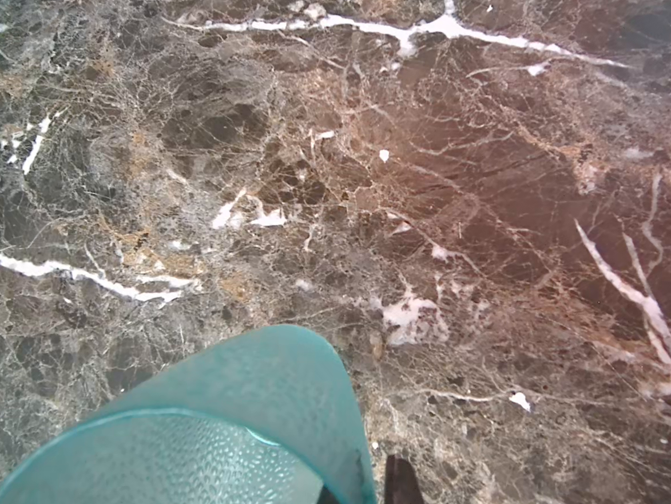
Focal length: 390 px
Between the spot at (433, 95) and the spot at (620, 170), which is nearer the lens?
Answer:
the spot at (620, 170)
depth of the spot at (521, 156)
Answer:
0.198 meters
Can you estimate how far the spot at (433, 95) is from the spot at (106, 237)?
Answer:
0.209 meters
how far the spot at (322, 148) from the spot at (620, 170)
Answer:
0.158 meters
